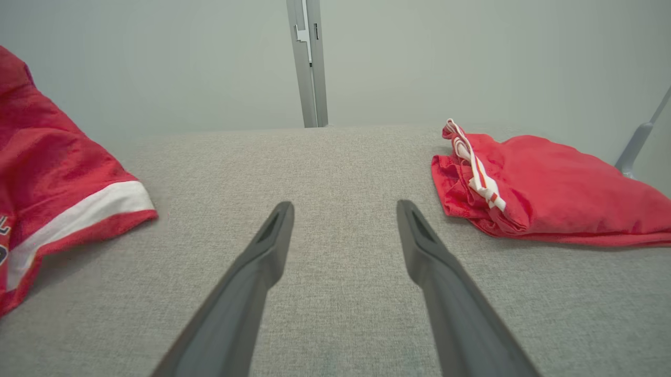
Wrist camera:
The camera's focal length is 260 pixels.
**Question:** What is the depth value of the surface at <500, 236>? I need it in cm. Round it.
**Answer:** ~21 cm

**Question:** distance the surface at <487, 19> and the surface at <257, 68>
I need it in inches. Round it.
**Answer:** ~23 in

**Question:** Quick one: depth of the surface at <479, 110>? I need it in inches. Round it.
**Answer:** ~29 in

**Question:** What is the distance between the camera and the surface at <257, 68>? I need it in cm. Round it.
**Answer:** ~68 cm

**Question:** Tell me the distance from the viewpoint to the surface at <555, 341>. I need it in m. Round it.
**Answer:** ~0.16 m

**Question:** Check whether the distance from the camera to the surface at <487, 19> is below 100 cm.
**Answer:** Yes

